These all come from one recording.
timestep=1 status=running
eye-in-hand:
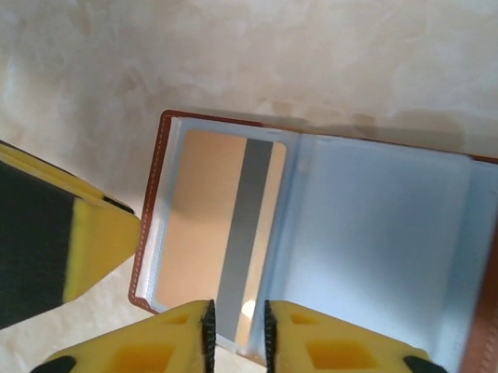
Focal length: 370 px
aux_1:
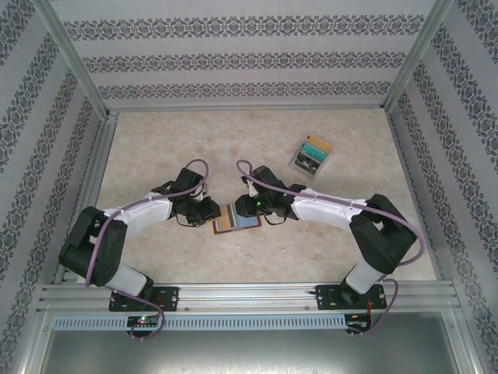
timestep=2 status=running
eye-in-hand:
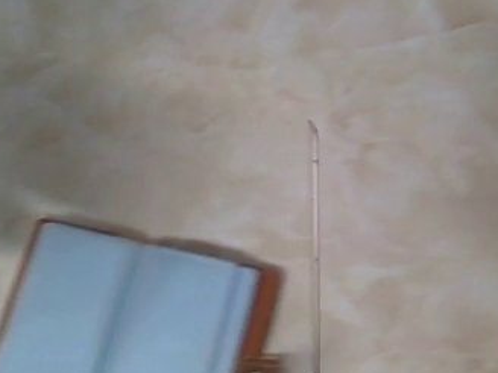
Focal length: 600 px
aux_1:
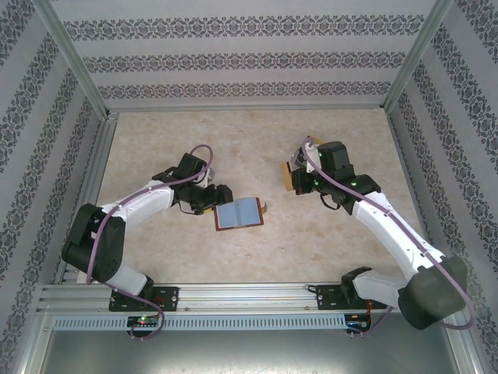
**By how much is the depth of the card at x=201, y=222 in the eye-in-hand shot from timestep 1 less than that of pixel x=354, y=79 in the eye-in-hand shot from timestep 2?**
15.0 centimeters

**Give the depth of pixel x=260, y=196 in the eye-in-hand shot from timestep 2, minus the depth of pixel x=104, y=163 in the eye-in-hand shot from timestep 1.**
10.5 centimeters

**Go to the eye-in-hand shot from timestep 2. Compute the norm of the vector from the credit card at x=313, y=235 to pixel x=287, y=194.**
approx. 2.7 centimeters

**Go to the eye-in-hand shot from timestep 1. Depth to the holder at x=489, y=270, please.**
approx. 11.9 centimeters

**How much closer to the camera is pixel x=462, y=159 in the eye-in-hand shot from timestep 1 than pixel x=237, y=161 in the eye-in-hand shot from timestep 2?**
20.9 centimeters

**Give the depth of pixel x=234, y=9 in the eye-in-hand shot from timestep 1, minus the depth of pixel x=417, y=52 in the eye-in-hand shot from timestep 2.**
-13.4 centimeters

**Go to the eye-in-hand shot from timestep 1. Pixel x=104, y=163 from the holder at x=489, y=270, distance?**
approx. 19.1 centimeters

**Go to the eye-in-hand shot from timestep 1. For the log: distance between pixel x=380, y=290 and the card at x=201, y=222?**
approx. 8.0 centimeters

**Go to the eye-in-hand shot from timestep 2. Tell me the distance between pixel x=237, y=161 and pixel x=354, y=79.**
approx. 7.7 centimeters

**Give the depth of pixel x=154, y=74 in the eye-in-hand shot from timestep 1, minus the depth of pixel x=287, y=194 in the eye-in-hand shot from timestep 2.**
-11.6 centimeters

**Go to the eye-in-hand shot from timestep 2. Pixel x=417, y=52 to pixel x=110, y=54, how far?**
approx. 19.7 centimeters

